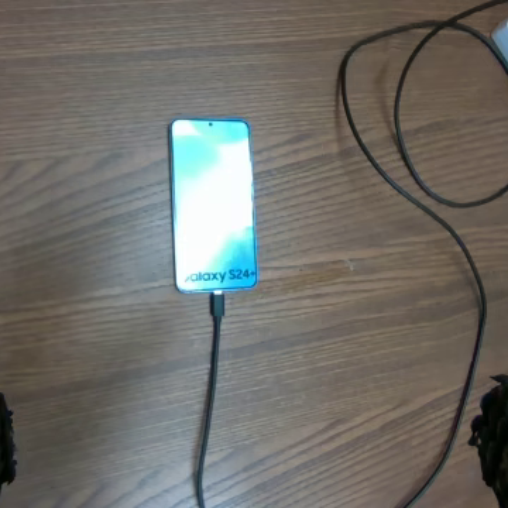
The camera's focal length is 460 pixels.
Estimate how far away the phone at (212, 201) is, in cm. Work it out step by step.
Physical size ≈ 15.6 cm
Endpoints: (209, 120), (217, 289)
Apparent size = √((217 − 209)² + (289 − 120)²) = 169 px
Distance = focal length × physical size / apparent size = 460 × 15.6 / 169 = 42.5 cm
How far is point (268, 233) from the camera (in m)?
0.44
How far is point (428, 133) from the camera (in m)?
0.49
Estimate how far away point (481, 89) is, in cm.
51.2
